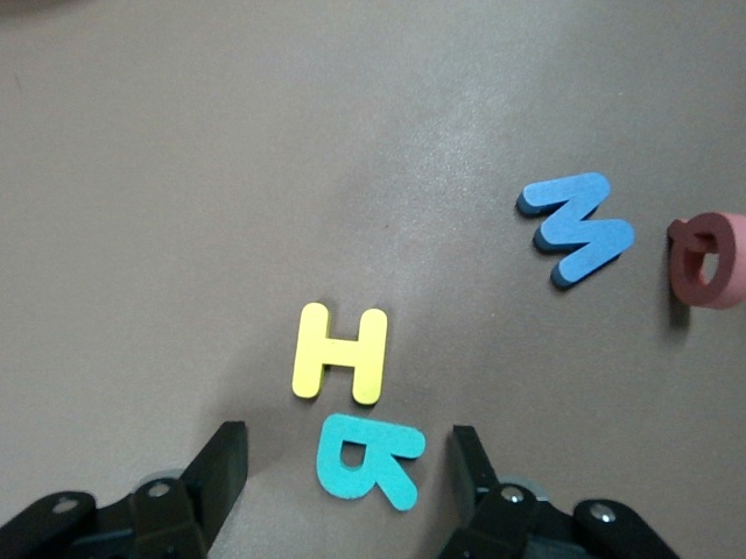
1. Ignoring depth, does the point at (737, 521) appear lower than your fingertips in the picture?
Yes.
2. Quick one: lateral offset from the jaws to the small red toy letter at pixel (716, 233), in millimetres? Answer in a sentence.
Measured sideways from the fingers, the position of the small red toy letter at pixel (716, 233) is 117 mm right.
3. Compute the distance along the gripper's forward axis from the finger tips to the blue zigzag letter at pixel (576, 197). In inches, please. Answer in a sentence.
The fingertips would draw level with the blue zigzag letter at pixel (576, 197) after a forward move of 0.2 in.
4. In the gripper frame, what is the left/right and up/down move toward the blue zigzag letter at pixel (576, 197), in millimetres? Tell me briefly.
Move the gripper 82 mm right and 93 mm up.
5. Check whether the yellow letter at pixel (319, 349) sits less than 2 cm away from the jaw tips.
no
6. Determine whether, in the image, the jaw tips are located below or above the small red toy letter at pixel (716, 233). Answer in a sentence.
In the image, the jaw tips are below the small red toy letter at pixel (716, 233).
